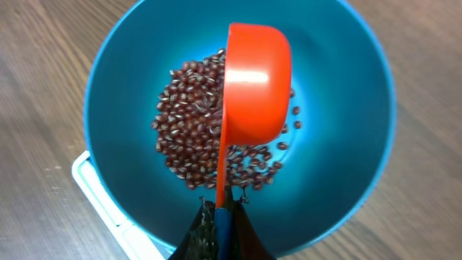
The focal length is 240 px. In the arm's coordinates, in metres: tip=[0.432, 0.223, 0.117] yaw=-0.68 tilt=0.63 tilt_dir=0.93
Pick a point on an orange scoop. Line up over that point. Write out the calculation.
Orange scoop: pixel (258, 58)
Going straight down, the gripper lands at: (233, 193)
Gap right in the picture ≈ 0.012 m
Gap up in the picture ≈ 0.063 m
Picture right, in the arm's axes = (cos(yaw), sin(yaw)) = (cos(-0.68), sin(-0.68)) = (0.778, -0.629)
Picture up, in the arm's axes = (-sin(yaw), cos(yaw)) = (0.629, 0.778)
Move = gap right · picture right + gap up · picture up = 0.012 · (0.778, -0.629) + 0.063 · (0.629, 0.778) = (0.049, 0.041) m
New position = tip + move = (0.432, 0.223) + (0.049, 0.041) = (0.481, 0.264) m
Distance to move = √(0.049² + 0.041²) = 0.064 m
Lined up before moving (within 0.02 m)? 0.064 ≥ 0.02, so no
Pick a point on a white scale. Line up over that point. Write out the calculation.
White scale: pixel (141, 249)
Going straight down, the gripper lands at: (233, 193)
Gap right in the picture ≈ -0.077 m
Gap up in the picture ≈ -0.047 m
Picture right, in the arm's axes = (cos(yaw), sin(yaw)) = (cos(-0.68), sin(-0.68)) = (0.778, -0.629)
Picture up, in the arm's axes = (-sin(yaw), cos(yaw)) = (0.629, 0.778)
Move = gap right · picture right + gap up · picture up = -0.077 · (0.778, -0.629) + (-0.047) · (0.629, 0.778) = (-0.089, 0.012) m
New position = tip + move = (0.432, 0.223) + (-0.089, 0.012) = (0.343, 0.235) m
Distance to move = √((-0.089)² + 0.012²) = 0.090 m
Lined up before moving (within 0.02 m)? 0.090 ≥ 0.02, so no
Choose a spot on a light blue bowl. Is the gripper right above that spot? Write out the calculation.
Light blue bowl: pixel (169, 32)
Going straight down, the gripper lands at: (233, 193)
Gap right in the picture ≈ -0.046 m
Gap up in the picture ≈ 0.116 m
Picture right, in the arm's axes = (cos(yaw), sin(yaw)) = (cos(-0.68), sin(-0.68)) = (0.778, -0.629)
Picture up, in the arm's axes = (-sin(yaw), cos(yaw)) = (0.629, 0.778)
Move = gap right · picture right + gap up · picture up = -0.046 · (0.778, -0.629) + 0.116 · (0.629, 0.778) = (0.037, 0.119) m
New position = tip + move = (0.432, 0.223) + (0.037, 0.119) = (0.469, 0.342) m
Distance to move = √(0.037² + 0.119²) = 0.125 m
Lined up (within 0.02 m)? 0.125 ≥ 0.02, so no
